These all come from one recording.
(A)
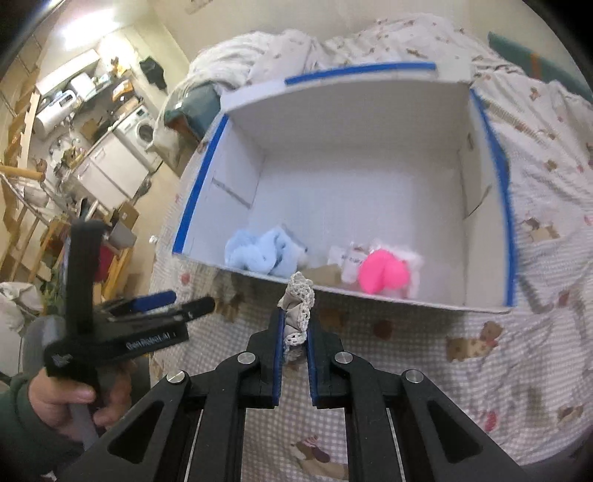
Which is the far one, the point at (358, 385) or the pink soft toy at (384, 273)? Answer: The pink soft toy at (384, 273)
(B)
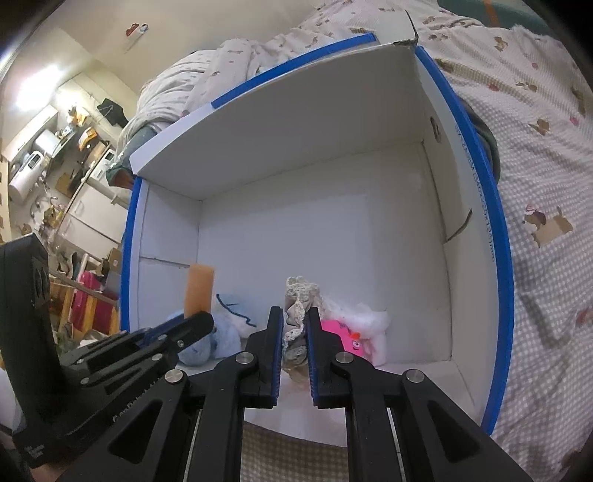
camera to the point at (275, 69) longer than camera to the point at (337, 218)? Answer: Yep
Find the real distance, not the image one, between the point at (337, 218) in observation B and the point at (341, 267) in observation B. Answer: ~5 centimeters
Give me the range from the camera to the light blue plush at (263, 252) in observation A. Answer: ~24 centimeters
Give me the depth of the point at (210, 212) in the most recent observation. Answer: ~33 centimeters
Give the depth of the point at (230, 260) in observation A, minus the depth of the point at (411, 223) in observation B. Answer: 5 centimeters
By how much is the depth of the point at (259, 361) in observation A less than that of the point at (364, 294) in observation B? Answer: 12 centimeters
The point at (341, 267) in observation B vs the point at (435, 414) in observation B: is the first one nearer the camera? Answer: Nope
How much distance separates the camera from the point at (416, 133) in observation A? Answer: ~25 centimeters
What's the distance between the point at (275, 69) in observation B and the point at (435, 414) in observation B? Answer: ~47 centimeters
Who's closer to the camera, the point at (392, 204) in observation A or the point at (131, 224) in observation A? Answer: The point at (392, 204) in observation A
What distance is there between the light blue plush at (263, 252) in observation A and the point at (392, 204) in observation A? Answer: ~18 centimeters
